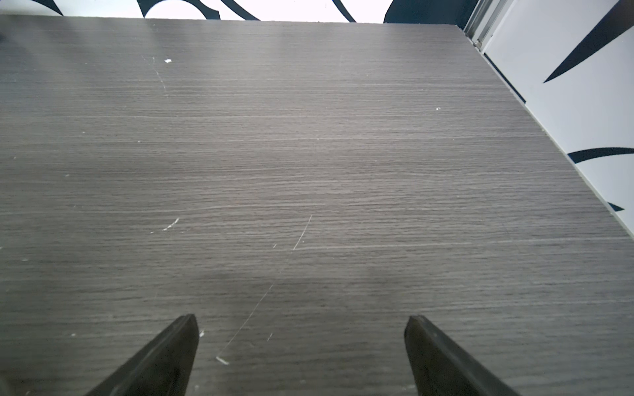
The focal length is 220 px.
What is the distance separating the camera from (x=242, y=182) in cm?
17.7

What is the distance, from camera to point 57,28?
0.307m

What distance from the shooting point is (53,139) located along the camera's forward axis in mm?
197

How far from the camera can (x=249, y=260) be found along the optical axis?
146 millimetres

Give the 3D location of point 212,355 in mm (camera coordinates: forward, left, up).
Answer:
(119, 49, -78)

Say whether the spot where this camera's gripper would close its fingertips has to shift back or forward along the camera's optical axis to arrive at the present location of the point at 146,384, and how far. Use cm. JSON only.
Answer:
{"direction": "back", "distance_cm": 3.7}

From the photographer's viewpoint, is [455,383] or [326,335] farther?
[326,335]

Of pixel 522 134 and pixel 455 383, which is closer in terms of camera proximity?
pixel 455 383

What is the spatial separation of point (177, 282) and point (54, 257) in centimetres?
8.5

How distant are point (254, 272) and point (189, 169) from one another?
101 millimetres

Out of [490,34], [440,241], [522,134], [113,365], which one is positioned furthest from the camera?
[490,34]

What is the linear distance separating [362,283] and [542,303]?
112 millimetres

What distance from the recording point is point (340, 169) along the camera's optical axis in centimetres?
18.7

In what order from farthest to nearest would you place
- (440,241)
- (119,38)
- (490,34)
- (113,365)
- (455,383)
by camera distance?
(490,34)
(119,38)
(440,241)
(113,365)
(455,383)

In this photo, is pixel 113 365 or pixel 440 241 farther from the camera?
pixel 440 241

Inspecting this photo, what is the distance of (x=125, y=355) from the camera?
0.118 meters

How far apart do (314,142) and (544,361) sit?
7.76 inches

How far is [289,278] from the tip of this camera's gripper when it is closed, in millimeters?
47

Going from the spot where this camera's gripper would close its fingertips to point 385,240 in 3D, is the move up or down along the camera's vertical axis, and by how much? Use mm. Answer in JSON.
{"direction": "up", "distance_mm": 24}

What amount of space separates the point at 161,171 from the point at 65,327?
10.7 cm

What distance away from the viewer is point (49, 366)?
115 mm

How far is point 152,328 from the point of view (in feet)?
0.410

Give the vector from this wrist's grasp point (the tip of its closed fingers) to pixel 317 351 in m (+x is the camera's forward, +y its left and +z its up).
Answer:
(0.026, -0.006, -0.027)

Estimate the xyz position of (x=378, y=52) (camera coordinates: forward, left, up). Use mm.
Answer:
(295, -98, 182)

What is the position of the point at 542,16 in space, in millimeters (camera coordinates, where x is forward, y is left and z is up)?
(307, -329, 236)

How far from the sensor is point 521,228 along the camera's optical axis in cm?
16.4

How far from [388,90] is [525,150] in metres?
0.140
